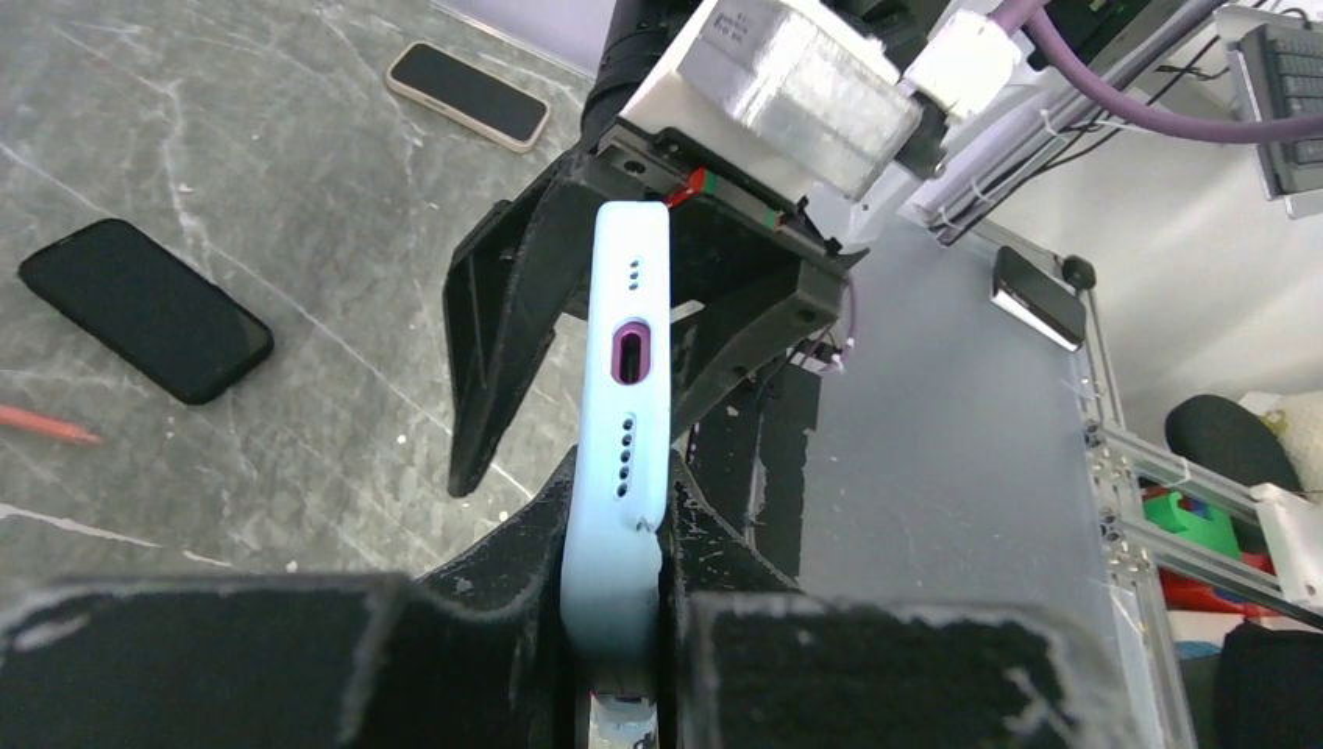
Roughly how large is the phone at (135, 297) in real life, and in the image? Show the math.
Physical size ~ 15.4 cm
Edges: (59, 241), (241, 375)
Size in pixels = sqrt((241 - 59)**2 + (375 - 241)**2) = 226 px
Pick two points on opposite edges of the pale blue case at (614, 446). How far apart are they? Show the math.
Physical size ~ 1.2 cm
Edges: (579, 444), (667, 451)
Size in pixels = sqrt((667 - 579)**2 + (451 - 444)**2) = 88 px
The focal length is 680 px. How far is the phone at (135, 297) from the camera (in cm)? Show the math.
Depth = focal length * physical size / size in pixels = 680 * 15.4 / 226 = 46.3 cm
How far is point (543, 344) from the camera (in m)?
0.202
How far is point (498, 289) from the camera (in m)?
0.222
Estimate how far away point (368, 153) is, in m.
0.607
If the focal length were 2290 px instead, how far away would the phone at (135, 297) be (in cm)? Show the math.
Depth = focal length * physical size / size in pixels = 2290 * 15.4 / 226 = 156.0 cm
